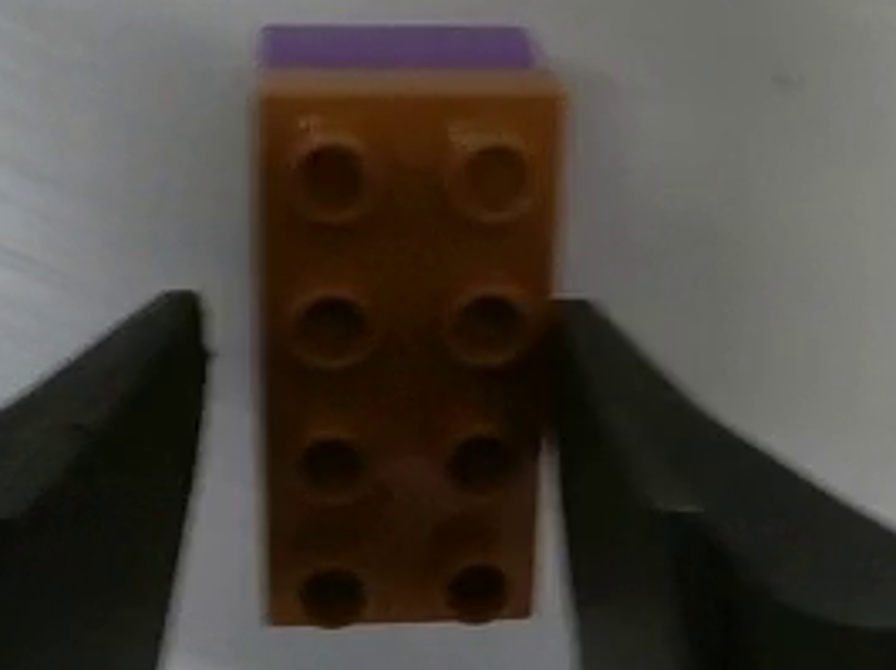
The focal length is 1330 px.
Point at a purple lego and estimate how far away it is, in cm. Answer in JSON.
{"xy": [338, 48], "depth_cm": 14.9}
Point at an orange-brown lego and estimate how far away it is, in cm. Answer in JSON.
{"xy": [405, 183], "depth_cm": 13.0}
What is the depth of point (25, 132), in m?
0.156
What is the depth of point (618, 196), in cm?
16.5
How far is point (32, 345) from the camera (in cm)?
16.5
